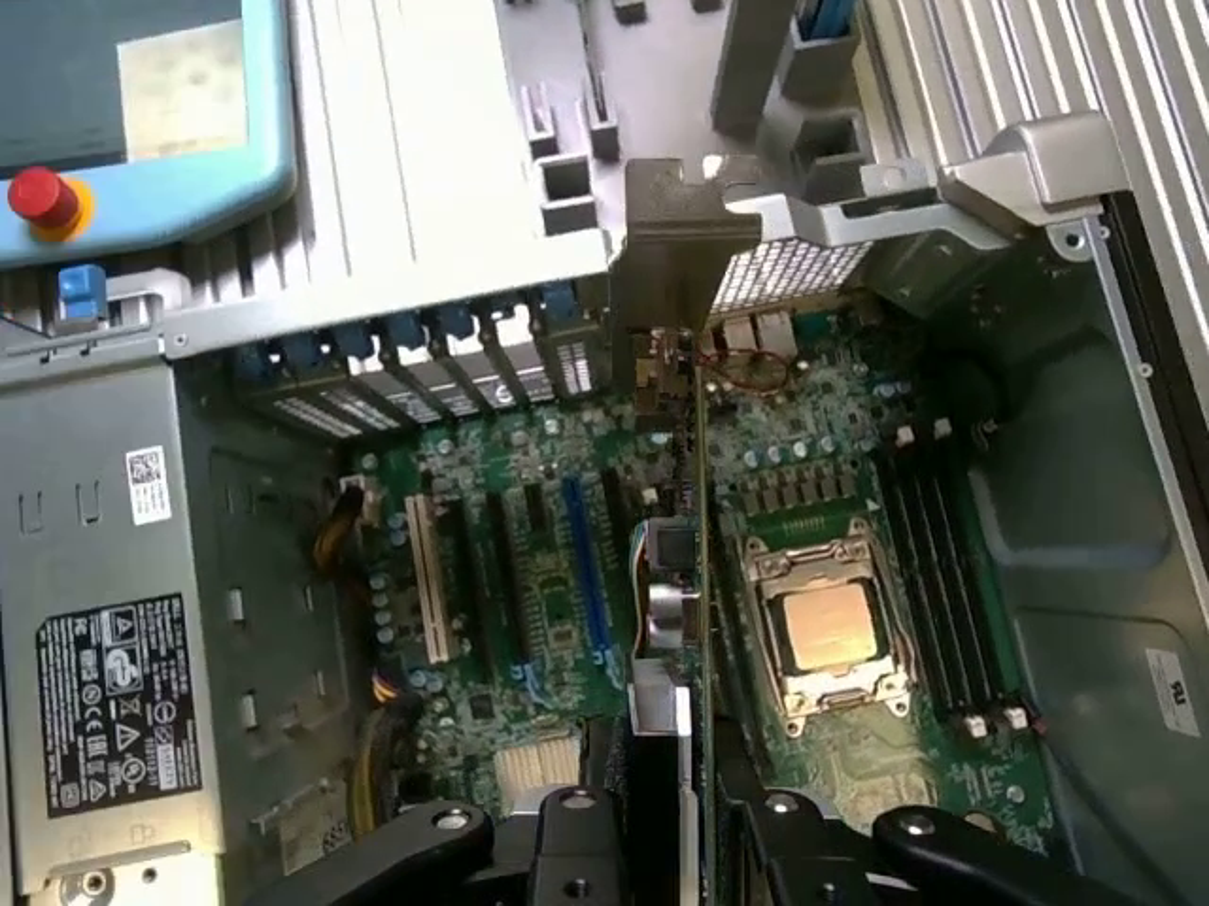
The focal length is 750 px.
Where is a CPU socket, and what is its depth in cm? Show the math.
Position in the image: (824, 614)
Endpoints: (814, 546), (843, 707)
Size in the image = √((843 - 814)² + (707 - 546)²) = 164 px
Real size ≈ 8.2 cm
Distance from the camera = focal length × real size / size in the image = 750 × 8.2 / 164 = 37.5 cm
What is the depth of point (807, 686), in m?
0.38
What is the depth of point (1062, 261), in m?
0.26
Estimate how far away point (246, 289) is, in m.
0.44
